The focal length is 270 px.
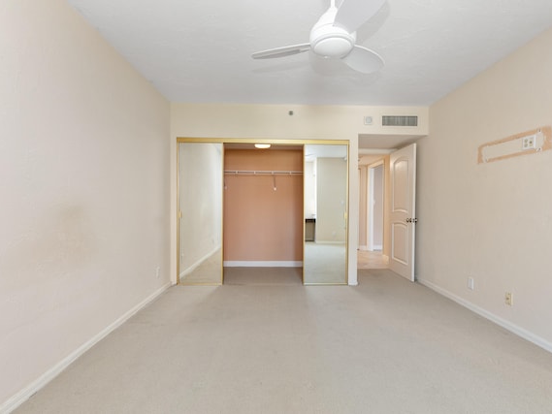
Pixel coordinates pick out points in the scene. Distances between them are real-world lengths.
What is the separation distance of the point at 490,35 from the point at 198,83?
110 inches

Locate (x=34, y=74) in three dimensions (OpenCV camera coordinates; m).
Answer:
(-1.43, -0.79, 1.64)

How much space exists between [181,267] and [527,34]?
174 inches

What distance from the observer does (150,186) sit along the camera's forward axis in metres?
3.17

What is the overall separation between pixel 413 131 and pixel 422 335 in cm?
270

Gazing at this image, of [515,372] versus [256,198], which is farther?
[256,198]

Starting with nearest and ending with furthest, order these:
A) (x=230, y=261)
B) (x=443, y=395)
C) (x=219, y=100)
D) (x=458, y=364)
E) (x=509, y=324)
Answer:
1. (x=443, y=395)
2. (x=458, y=364)
3. (x=509, y=324)
4. (x=219, y=100)
5. (x=230, y=261)

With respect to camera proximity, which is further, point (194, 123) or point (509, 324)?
point (194, 123)

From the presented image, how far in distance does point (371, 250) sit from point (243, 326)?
4.94 metres

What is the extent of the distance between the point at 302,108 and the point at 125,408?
11.6ft

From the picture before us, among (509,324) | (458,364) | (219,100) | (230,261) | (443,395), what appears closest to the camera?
(443,395)

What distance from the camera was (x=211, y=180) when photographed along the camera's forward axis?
4174 mm

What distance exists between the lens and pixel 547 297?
2029 millimetres

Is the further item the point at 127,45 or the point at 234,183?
the point at 234,183

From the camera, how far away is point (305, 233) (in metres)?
3.87

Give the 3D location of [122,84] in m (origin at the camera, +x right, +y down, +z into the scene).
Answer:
(-1.44, -1.15, 2.58)

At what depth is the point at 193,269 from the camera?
13.4 feet

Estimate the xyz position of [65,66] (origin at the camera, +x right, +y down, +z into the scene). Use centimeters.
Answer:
(-143, -96, 188)

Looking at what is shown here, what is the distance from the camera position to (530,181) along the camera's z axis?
2.17 meters

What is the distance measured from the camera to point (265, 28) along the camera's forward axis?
2101mm

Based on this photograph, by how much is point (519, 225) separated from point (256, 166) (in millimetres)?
3741

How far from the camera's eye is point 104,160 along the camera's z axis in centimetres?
230

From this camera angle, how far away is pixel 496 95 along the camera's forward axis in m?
2.52
